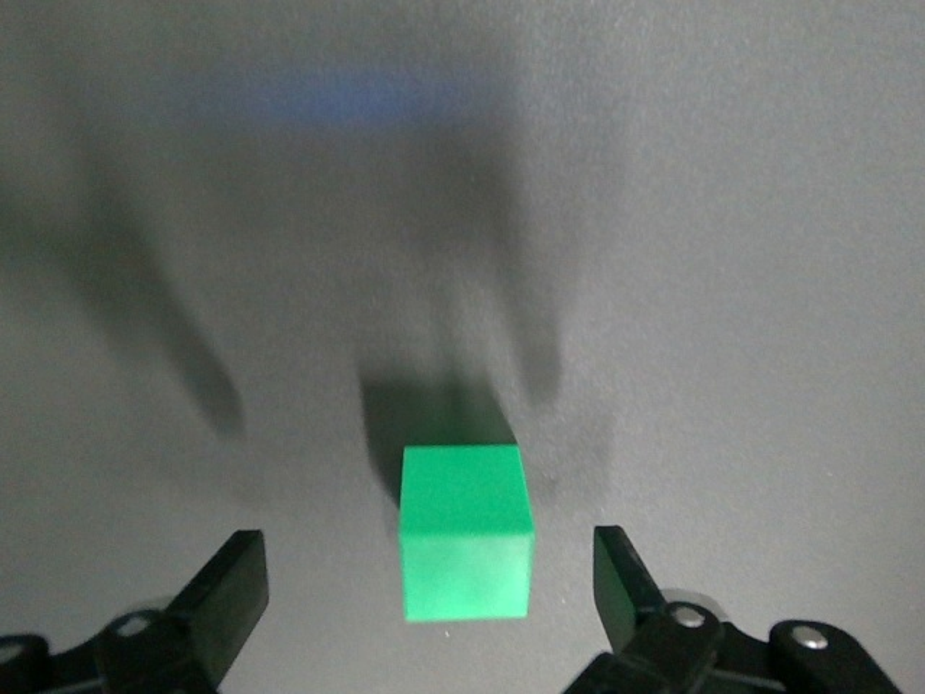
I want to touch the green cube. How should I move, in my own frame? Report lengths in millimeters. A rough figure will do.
right 11 mm / up 18 mm / back 21 mm
